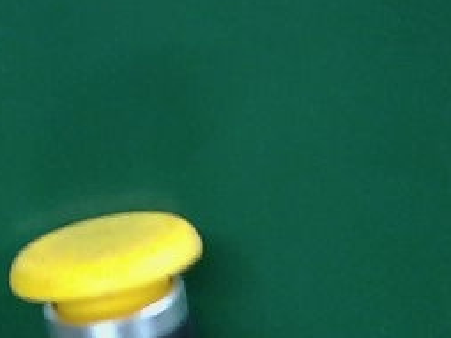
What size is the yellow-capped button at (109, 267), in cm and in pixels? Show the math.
Real span ≈ 3.7 cm
Edge pixels: (11, 287), (200, 249)
Apparent span = √((200 - 11)² + (287 - 249)²) = 193 px
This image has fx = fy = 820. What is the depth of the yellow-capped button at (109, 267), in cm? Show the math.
Depth = focal length × real span / apparent span = 820 × 3.7 / 193 = 15.7 cm
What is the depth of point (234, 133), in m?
0.177
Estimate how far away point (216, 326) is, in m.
0.177
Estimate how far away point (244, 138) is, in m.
0.177
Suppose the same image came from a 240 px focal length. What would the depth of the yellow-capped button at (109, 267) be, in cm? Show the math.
Depth = focal length × real span / apparent span = 240 × 3.7 / 193 = 4.6 cm
